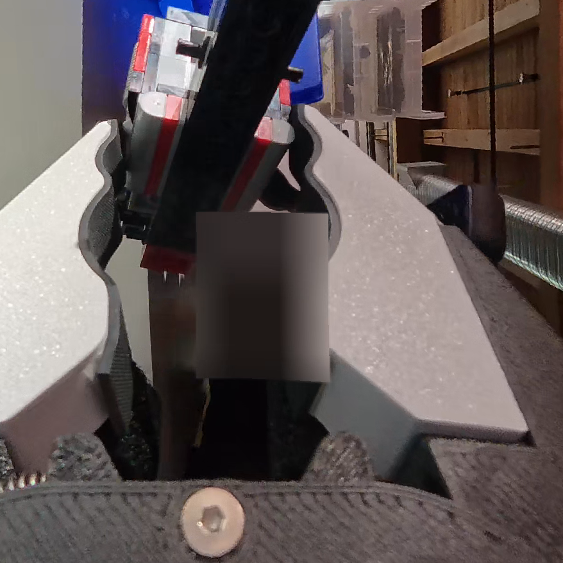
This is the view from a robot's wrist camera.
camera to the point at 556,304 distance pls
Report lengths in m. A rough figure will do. 4.21 m.
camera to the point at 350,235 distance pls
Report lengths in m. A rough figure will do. 0.09 m.
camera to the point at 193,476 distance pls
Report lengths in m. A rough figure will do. 0.41 m.
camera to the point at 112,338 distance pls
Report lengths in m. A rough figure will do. 0.07 m.
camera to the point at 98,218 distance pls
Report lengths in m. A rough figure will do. 0.10 m.
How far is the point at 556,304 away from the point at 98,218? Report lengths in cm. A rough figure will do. 457 cm.
